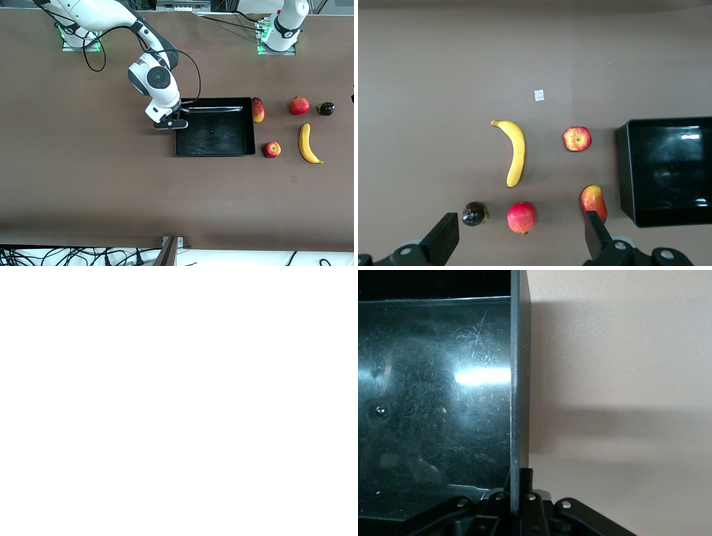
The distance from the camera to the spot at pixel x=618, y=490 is 24 cm.
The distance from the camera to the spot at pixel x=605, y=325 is 22 cm.
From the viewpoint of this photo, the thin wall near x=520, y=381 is 11 cm away.
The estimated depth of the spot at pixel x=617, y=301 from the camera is 22 cm.
